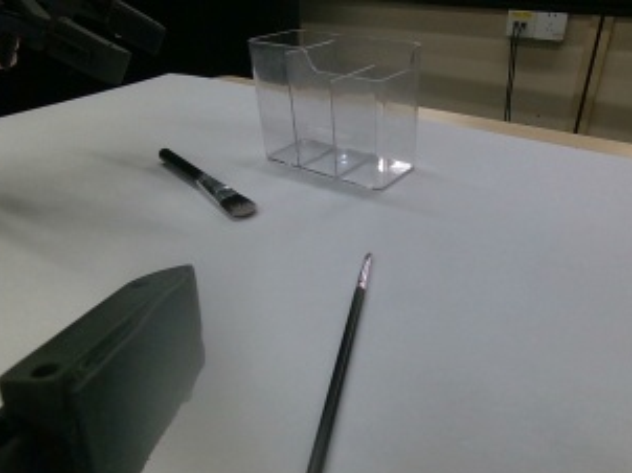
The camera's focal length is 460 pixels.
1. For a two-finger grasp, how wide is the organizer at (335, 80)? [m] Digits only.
0.130
